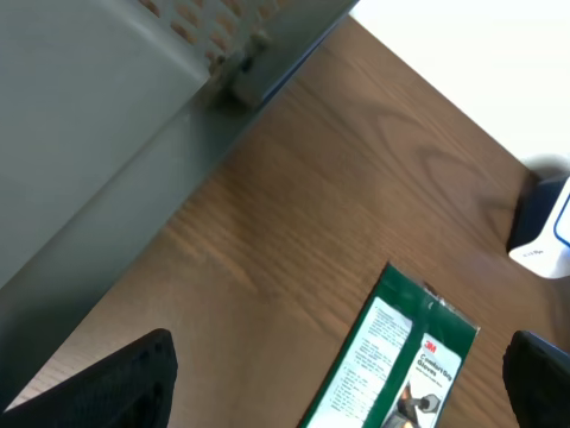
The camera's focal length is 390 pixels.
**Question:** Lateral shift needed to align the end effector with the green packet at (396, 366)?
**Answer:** Right: 5.6 cm

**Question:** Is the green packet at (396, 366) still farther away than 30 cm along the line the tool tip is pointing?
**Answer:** No

